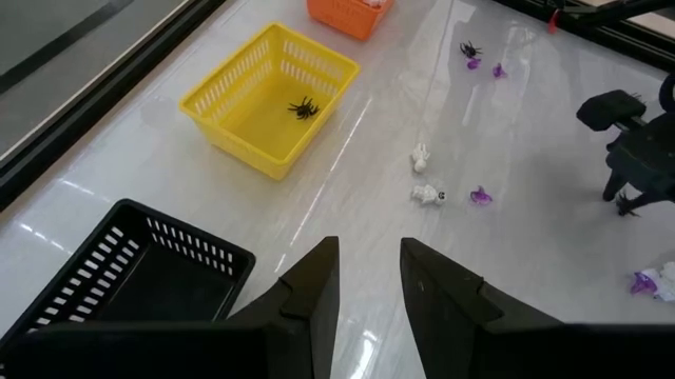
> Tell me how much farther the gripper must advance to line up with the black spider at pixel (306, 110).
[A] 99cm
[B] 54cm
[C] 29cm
C
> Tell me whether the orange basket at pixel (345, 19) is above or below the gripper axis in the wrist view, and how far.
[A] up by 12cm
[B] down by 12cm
A
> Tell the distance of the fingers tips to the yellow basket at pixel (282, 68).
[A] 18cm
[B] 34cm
B
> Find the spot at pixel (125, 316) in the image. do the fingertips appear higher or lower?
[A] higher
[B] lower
A
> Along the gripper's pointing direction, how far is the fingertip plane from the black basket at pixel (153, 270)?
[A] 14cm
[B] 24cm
A
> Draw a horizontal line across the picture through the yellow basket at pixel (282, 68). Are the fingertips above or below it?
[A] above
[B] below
B
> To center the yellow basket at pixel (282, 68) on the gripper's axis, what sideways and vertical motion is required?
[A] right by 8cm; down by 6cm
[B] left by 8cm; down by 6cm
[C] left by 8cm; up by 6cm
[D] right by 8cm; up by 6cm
C
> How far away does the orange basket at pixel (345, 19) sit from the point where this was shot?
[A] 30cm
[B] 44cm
B
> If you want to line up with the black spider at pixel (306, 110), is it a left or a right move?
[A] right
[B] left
B
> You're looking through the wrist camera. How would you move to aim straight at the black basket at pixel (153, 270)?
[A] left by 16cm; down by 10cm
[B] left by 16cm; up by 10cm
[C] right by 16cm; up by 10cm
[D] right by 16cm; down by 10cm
A
